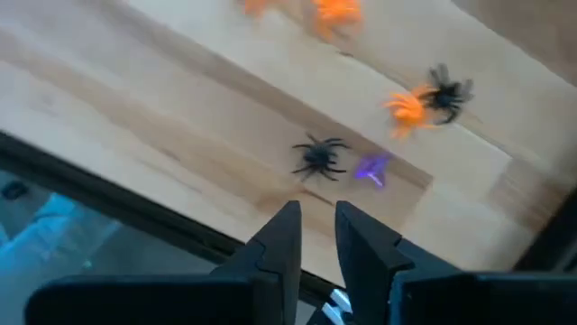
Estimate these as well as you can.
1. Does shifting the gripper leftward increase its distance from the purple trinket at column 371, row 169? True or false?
True
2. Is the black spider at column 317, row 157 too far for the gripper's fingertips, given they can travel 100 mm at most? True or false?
False
